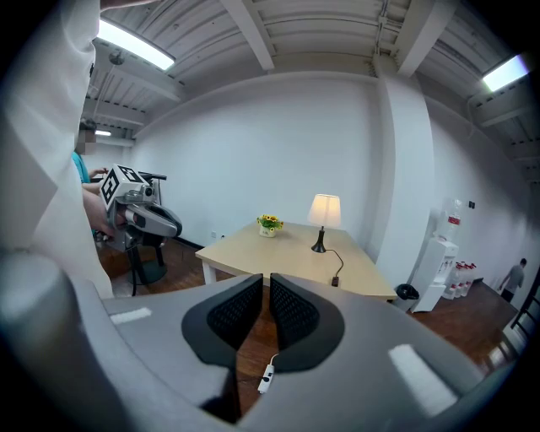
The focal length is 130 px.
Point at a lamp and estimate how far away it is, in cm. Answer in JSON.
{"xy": [325, 213], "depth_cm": 66.4}
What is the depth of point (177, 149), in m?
1.828
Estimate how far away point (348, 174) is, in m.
1.180
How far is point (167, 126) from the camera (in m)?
1.840
